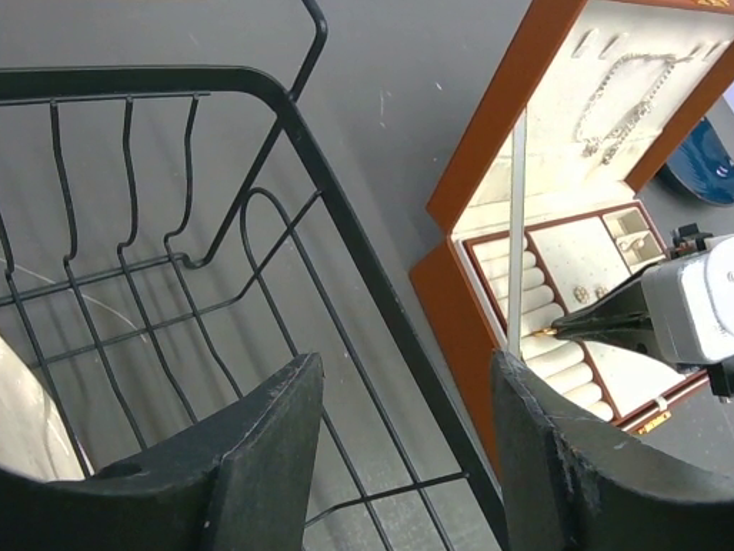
Q1. Can you tell if the point at (302, 507) is more than 0.064 metres away from the camera? Answer in JSON.
A1. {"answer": true}

Q2. depth of the point at (559, 531)
[m] Answer in JSON.
A2. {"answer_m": 0.08}

Q3. Estimate the distance between the camera and the point at (500, 260). [m] Answer in JSON.
A3. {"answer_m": 0.39}

Q4. Find the distance between the point at (0, 246) and the camera. [m] Answer in JSON.
A4. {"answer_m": 0.32}

Q5. depth from camera for the point at (323, 324)
[m] Answer in JSON.
A5. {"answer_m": 0.38}

Q6. Camera-to-point at (184, 500) range, in m? Answer in JSON.
A6. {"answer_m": 0.06}

Q7. distance from camera to the point at (237, 109), in m? Answer in JSON.
A7. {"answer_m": 0.42}

